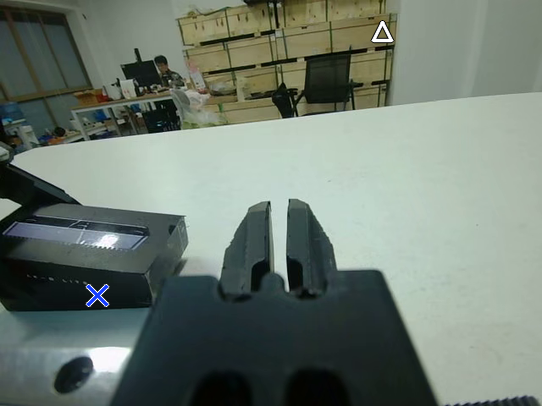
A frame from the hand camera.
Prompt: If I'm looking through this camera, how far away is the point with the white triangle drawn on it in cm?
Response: 220.9 cm.

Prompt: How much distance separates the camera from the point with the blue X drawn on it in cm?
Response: 14.9 cm.

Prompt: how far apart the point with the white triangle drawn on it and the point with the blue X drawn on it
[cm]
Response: 285.5 cm.

